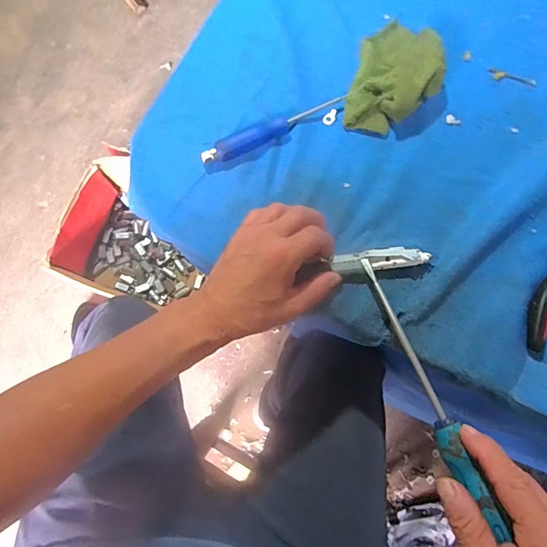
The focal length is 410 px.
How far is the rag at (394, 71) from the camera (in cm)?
41.1
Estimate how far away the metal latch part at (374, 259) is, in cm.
36.8
